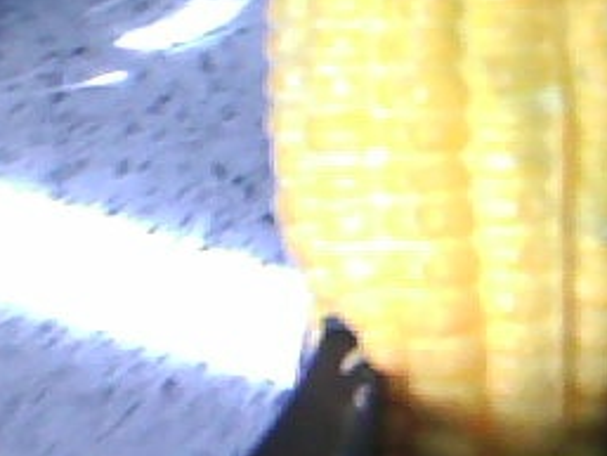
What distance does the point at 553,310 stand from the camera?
94 mm

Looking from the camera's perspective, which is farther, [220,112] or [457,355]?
[220,112]

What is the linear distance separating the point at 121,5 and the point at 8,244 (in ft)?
0.136

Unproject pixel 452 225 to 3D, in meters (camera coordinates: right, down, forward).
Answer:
(0.012, 0.000, 0.095)

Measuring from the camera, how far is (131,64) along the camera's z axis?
0.186m

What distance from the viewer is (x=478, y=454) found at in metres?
0.096

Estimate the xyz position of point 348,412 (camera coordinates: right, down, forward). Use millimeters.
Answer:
(4, 14, 93)

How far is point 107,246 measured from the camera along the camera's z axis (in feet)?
0.621

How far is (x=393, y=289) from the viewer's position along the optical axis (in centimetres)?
9.6

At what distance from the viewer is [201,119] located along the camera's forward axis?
184mm

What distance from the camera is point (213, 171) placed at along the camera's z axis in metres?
0.184

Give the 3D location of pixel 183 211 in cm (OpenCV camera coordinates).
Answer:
(-1.8, -0.3, 18.6)

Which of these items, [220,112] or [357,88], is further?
[220,112]

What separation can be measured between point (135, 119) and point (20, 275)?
0.030 metres

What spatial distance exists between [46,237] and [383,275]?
0.106 meters

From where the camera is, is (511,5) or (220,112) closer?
(511,5)

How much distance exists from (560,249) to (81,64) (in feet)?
0.369

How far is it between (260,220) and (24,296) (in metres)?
0.040

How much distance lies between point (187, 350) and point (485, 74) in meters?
0.103

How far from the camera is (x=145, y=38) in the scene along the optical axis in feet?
0.607

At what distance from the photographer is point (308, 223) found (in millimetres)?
102
